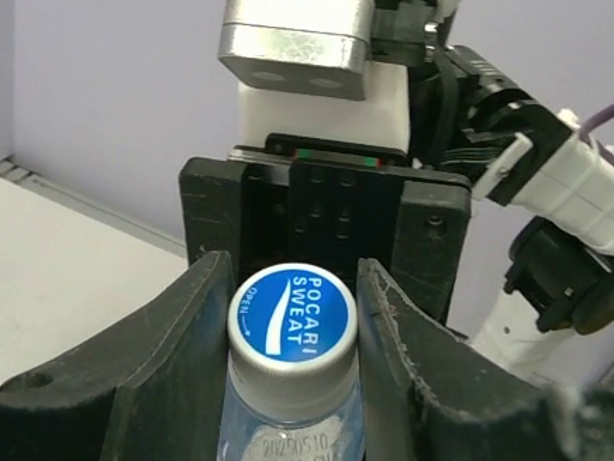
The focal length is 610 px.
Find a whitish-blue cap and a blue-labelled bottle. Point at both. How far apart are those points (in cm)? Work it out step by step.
Whitish-blue cap: at (292, 310), depth: about 13.4 cm
Blue-labelled bottle: at (292, 434), depth: about 13.8 cm
Offset in the image plane: about 2.9 cm
Depth offset = 13.8 - 13.4 = 0.4 cm
Total distance = sqrt(offset in the image plane^2 + depth offset^2) = sqrt(2.9^2 + 0.4^2) = 2.9 cm
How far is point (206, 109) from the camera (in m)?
0.902
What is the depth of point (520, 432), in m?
0.040
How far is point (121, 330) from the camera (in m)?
0.096
